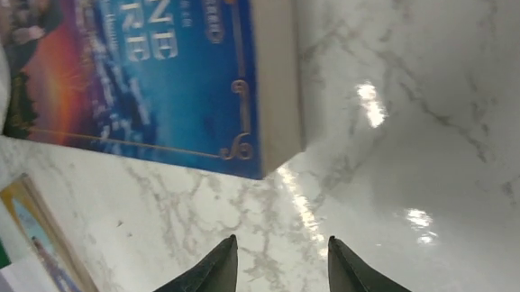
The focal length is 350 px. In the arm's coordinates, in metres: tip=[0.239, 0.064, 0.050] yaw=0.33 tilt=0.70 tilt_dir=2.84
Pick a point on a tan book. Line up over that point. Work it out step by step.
Tan book: pixel (46, 242)
Where the gripper would land: (327, 208)
Offset right in the image ≈ -0.373 m
Offset up in the image ≈ -0.158 m
Image right, in the arm's axes = (cos(yaw), sin(yaw)) = (cos(0.33), sin(0.33)) = (0.946, 0.324)
Image up, in the arm's axes = (-sin(yaw), cos(yaw)) = (-0.324, 0.946)
Move = offset right × image right + offset up × image up = -0.373 × (0.946, 0.324) + (-0.158) × (-0.324, 0.946) = (-0.302, -0.270) m
Goal = tip + move = (0.239, 0.064) + (-0.302, -0.270) = (-0.063, -0.206) m
Distance to move = √((-0.302)² + (-0.270)²) = 0.405 m
Already lined up (within 0.02 m)? 0.405 ≥ 0.02, so no
